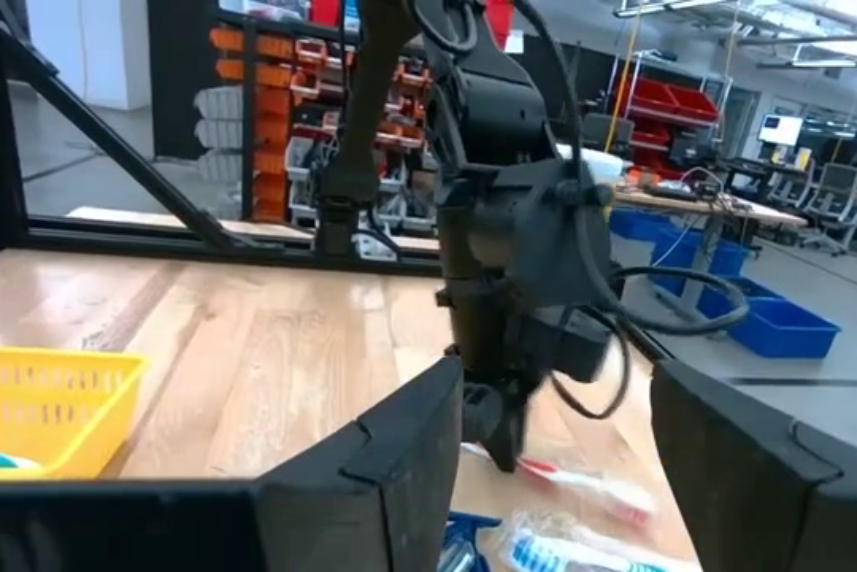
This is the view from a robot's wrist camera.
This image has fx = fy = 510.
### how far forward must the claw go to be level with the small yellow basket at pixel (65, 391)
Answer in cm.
About 18.4 cm.

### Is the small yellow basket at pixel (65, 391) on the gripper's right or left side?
Hmm, left.

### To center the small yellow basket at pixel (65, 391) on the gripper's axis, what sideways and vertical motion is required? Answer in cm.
The gripper should go 29.1 cm to the left and 12.0 cm down.

